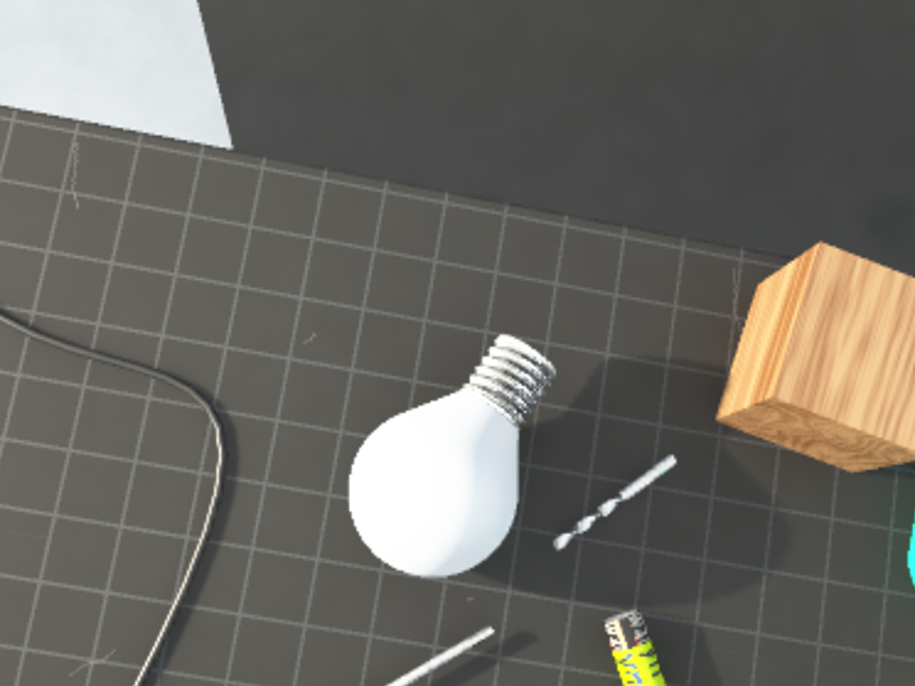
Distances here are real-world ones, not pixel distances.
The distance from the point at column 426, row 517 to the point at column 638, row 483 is 101 millimetres.
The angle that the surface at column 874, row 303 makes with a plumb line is 90°.
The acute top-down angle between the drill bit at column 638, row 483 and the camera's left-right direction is 36°.
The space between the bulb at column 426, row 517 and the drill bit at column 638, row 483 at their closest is 28 millimetres.
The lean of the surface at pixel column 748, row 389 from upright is 0°.
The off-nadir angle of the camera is 13°.
